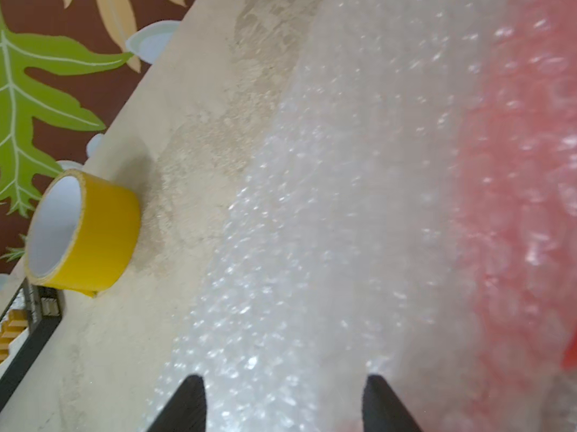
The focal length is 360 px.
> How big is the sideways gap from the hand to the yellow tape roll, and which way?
14.9 centimeters to the left
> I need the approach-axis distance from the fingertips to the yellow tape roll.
~16.7 centimeters
